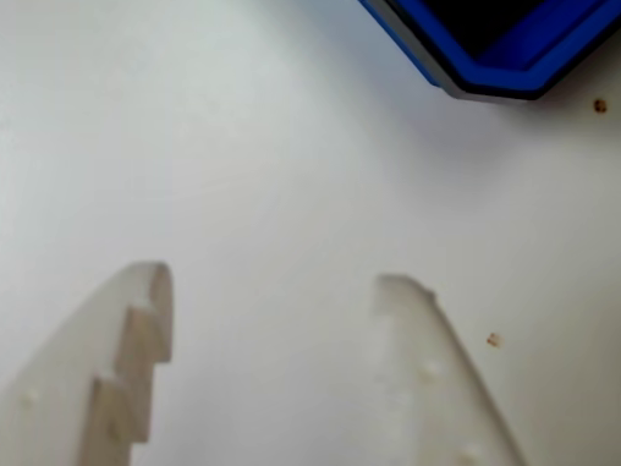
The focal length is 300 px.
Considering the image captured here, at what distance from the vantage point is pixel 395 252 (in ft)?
0.641

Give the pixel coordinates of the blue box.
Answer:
(573,28)

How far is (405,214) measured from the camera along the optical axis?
7.77 inches

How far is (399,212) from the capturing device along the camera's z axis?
0.197 m

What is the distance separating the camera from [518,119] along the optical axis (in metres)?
0.199

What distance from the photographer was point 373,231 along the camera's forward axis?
0.646 feet

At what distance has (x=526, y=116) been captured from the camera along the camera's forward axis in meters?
0.199
